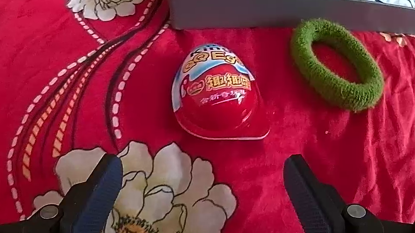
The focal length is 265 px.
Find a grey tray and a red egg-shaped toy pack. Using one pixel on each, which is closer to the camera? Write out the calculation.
Grey tray: at (295, 11), depth ≈ 20.3 cm
Red egg-shaped toy pack: at (218, 94), depth ≈ 14.2 cm
Depths: 14.2 < 20.3
Answer: red egg-shaped toy pack
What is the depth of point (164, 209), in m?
0.14
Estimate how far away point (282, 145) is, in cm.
16.0
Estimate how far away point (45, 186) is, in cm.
12.4
